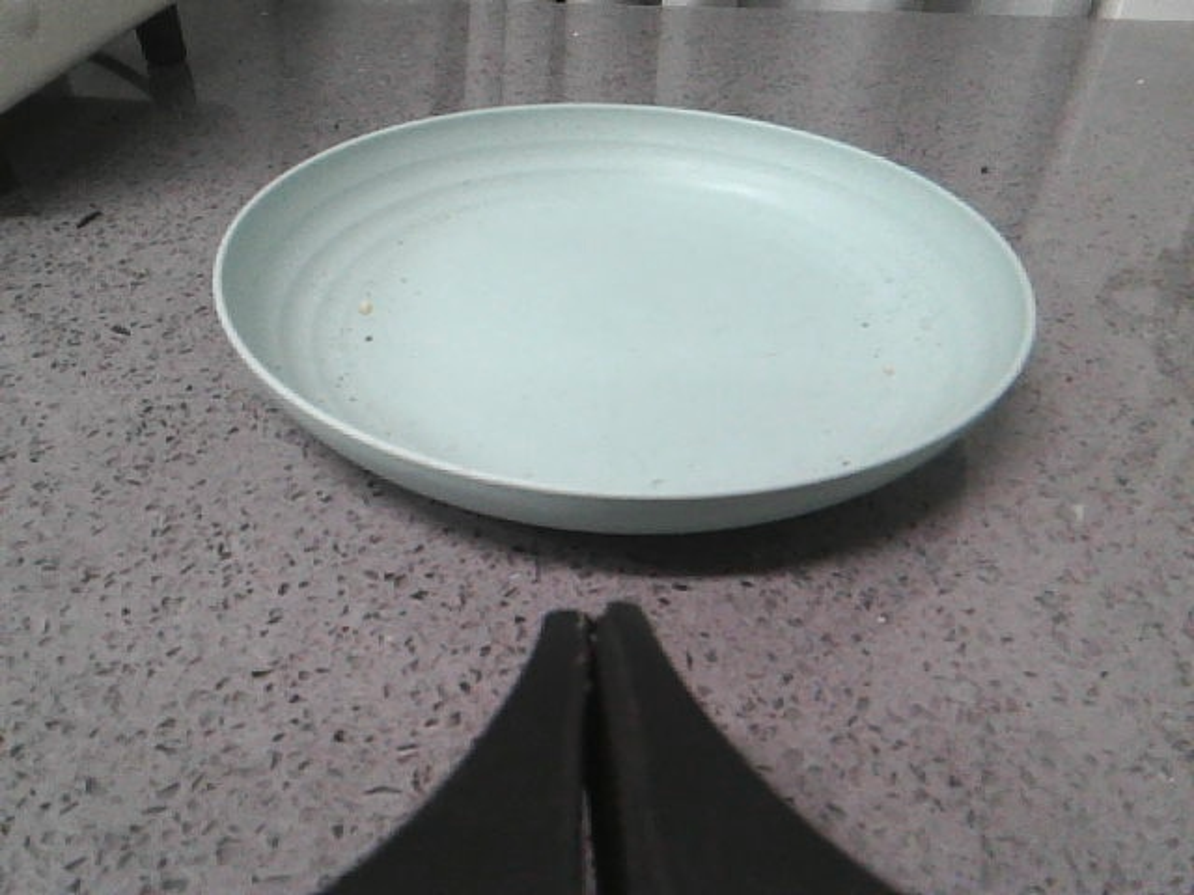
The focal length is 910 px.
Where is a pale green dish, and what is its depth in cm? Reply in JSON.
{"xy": [614, 308], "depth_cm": 26.2}
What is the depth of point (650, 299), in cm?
26.6
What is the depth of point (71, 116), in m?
0.371
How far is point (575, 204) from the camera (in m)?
0.310
